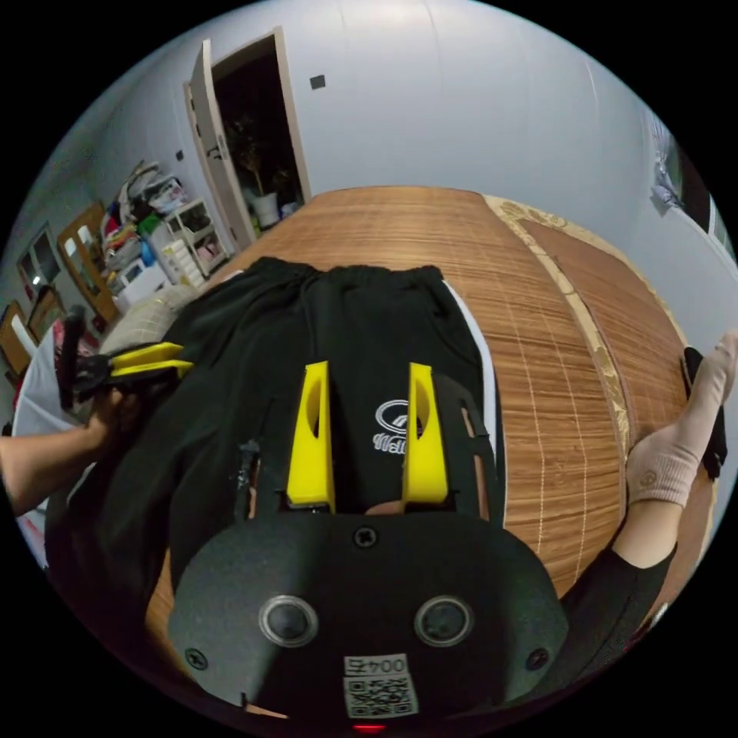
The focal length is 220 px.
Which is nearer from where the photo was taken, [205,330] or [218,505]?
[218,505]

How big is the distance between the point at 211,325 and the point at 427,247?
50.5cm

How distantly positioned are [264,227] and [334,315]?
388.8 cm

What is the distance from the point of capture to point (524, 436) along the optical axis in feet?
0.685

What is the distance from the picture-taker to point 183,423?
0.229 meters

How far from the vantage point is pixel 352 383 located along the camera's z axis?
0.246 m

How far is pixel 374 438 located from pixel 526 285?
0.438 metres

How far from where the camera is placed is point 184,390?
0.859 ft

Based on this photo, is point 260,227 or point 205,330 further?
point 260,227

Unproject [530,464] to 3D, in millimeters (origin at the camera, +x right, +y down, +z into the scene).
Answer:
(180, 100, 190)

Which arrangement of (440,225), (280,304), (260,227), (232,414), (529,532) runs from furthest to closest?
1. (260,227)
2. (440,225)
3. (280,304)
4. (232,414)
5. (529,532)

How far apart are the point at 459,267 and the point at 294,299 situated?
34.2cm

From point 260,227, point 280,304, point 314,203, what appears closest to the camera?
point 280,304

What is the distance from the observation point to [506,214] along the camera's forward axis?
0.656 m

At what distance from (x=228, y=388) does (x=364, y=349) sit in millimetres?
186

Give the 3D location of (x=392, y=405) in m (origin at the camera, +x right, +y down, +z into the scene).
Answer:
(0.024, 0.032, 0.230)

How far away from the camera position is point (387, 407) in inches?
9.04

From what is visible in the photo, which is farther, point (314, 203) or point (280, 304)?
point (314, 203)

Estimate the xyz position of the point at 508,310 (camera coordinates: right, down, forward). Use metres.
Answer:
(0.241, -0.113, 0.321)

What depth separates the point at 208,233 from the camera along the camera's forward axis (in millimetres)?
1882

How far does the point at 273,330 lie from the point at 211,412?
137 millimetres

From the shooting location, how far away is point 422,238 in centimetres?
49.6

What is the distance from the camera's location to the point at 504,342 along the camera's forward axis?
0.933 ft
